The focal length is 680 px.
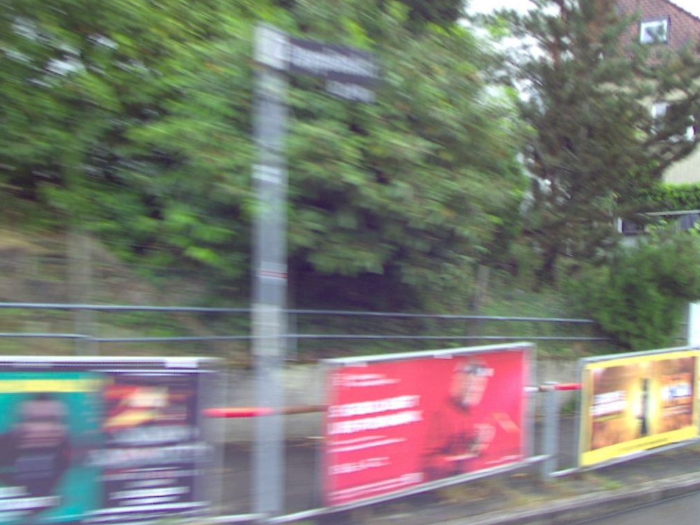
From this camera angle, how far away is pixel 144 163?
23.7 ft

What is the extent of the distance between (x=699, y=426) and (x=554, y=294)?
104 inches

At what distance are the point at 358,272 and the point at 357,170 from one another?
164cm

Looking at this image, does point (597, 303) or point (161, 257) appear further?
point (597, 303)

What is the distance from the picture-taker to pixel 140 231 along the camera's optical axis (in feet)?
23.3

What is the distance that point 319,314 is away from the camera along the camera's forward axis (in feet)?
22.7

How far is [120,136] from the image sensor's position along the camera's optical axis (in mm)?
7684

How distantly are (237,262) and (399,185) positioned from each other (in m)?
1.55

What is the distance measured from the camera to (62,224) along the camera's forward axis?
7446 millimetres

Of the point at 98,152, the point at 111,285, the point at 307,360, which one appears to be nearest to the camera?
the point at 111,285

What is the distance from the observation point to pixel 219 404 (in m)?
5.78

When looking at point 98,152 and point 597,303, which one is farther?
point 597,303

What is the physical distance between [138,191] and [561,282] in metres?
6.23

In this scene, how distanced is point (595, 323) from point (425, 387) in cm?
546

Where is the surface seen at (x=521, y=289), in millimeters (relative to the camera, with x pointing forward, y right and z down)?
(9827, 2465, 377)

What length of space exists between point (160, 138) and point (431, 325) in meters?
3.60

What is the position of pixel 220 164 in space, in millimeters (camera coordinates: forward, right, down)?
(6141, -1154, -835)

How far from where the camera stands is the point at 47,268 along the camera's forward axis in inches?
247

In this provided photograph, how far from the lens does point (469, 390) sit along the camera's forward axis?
484 cm

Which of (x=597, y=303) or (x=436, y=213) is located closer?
(x=436, y=213)

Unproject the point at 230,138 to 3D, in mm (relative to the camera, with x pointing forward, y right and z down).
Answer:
(5719, -990, -986)

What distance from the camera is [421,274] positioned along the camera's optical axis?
6.30 m

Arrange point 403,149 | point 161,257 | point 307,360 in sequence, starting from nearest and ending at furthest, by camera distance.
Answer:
point 403,149
point 307,360
point 161,257
